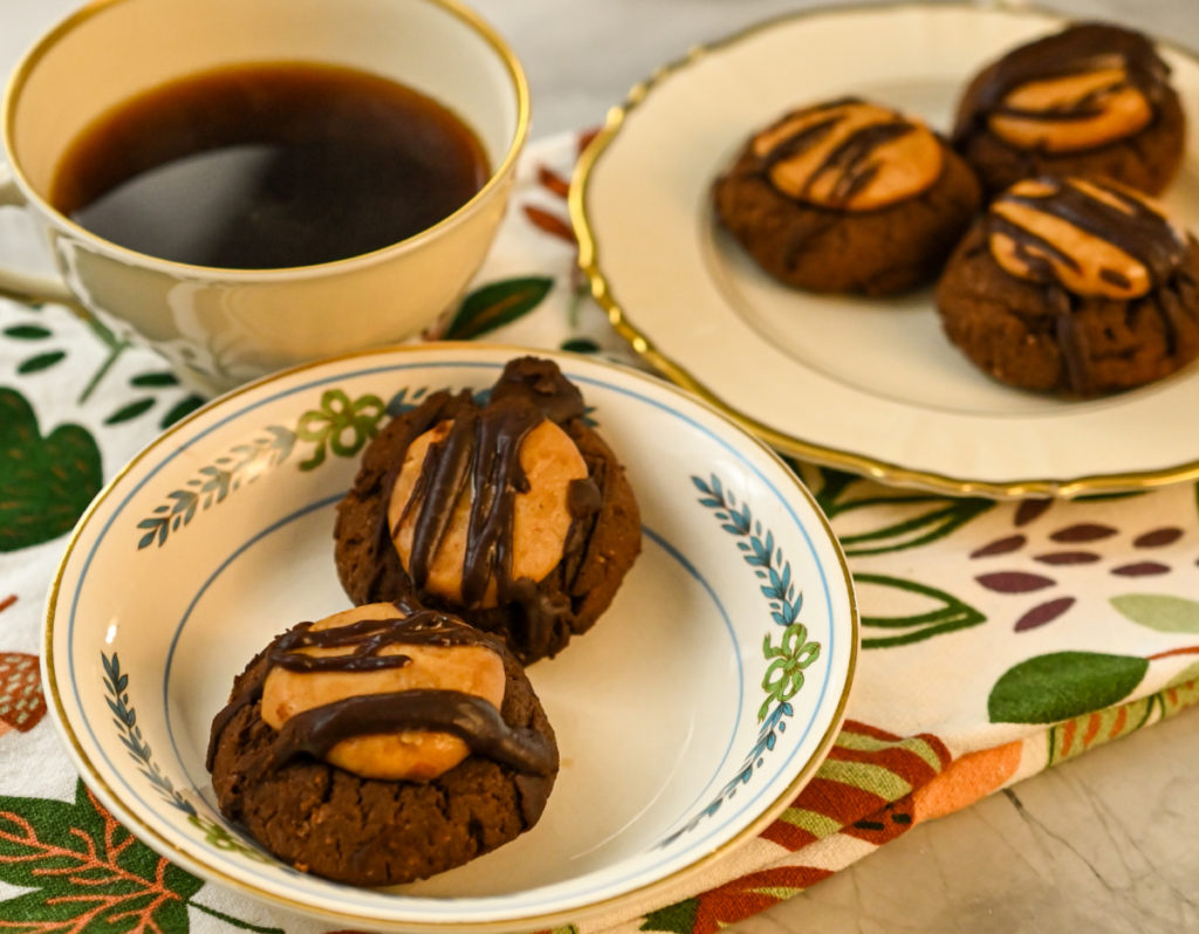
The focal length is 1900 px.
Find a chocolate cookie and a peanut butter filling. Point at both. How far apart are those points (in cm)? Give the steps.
Chocolate cookie: at (383, 746), depth ≈ 29.5 cm
Peanut butter filling: at (384, 680), depth ≈ 30.0 cm
Offset in the image plane ≈ 1.0 cm
Depth offset = 30.0 - 29.5 = 0.5 cm
Total distance = sqrt(offset in the image plane^2 + depth offset^2) = sqrt(1.0^2 + 0.5^2) = 1.1 cm
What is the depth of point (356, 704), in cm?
29.7
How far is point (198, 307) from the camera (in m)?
0.356
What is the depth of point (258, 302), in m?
0.355
